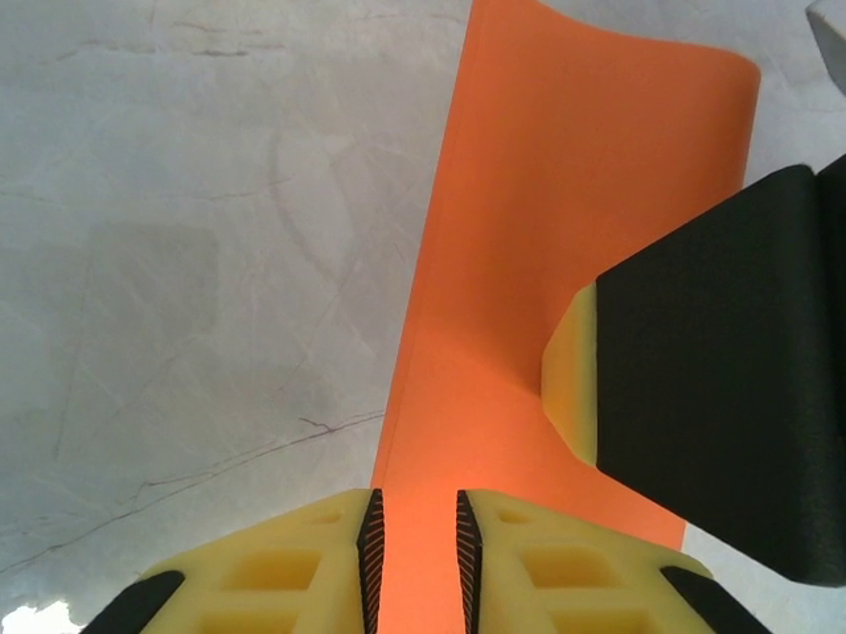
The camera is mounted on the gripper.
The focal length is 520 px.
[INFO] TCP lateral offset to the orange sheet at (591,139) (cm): 5 right
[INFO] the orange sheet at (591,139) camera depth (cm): 15
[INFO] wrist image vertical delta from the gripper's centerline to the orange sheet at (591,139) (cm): 5 up
